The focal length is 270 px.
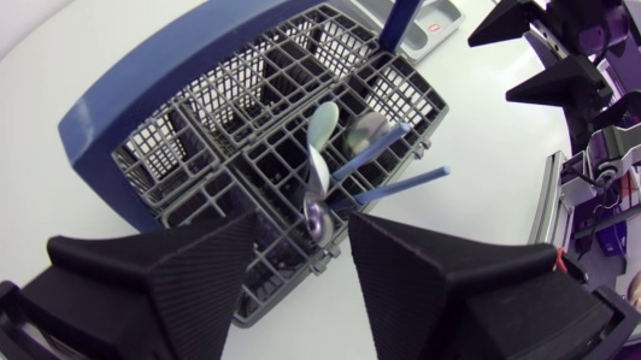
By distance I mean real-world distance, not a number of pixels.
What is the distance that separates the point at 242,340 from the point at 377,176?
19.1 centimetres

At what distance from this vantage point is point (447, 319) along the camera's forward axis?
0.146 feet

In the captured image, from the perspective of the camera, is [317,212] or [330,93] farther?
[330,93]

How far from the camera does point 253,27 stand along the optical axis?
6.1 cm

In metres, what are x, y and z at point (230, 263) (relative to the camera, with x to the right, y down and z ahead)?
(-0.028, 0.027, 0.082)

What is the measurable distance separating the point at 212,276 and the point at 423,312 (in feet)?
0.18

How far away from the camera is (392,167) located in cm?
17.1

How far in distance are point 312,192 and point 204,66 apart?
87mm

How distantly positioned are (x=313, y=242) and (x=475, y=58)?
518 mm

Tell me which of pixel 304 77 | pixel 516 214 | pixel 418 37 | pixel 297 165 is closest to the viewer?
pixel 297 165

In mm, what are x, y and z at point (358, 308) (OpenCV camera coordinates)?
(39, 129, 250)

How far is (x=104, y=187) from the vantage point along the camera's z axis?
0.06 meters

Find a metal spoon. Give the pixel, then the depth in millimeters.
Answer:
[366, 131], 148 millimeters

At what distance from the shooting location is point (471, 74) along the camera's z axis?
422mm

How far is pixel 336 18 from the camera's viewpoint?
205 mm

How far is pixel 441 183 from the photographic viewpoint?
32.1cm

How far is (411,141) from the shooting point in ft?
0.60

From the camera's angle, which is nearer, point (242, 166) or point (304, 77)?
point (242, 166)

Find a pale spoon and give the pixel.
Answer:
(322, 141)
